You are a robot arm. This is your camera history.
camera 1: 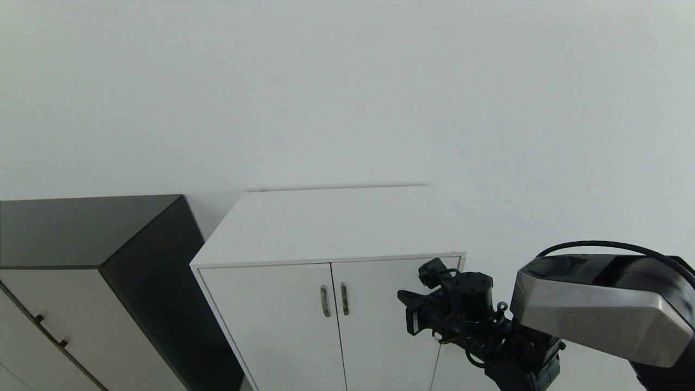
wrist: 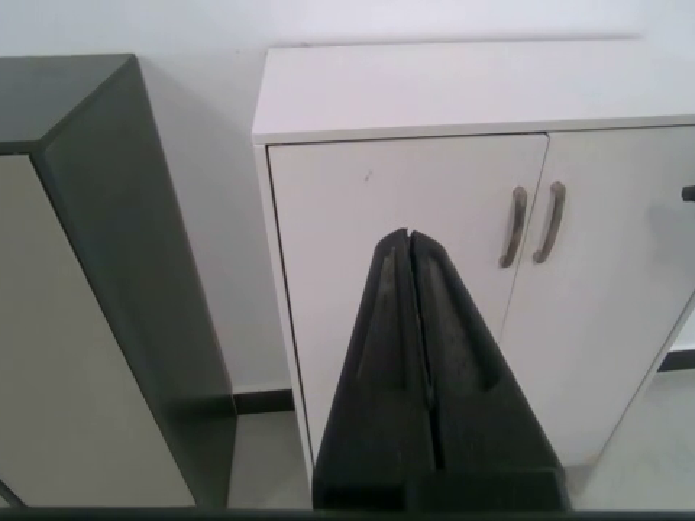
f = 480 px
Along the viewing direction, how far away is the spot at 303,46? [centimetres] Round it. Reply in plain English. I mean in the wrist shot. It's roughly 62 cm from the lens.
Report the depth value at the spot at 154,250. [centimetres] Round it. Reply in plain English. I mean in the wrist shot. That's 64 cm.
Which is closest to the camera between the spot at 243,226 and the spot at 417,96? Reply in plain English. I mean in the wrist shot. The spot at 417,96, it seems.
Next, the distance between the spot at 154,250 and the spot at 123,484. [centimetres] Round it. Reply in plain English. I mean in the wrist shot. Looks like 36 cm.
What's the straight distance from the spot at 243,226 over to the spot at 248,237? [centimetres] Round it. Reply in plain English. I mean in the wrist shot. Roughly 2 cm in a straight line.
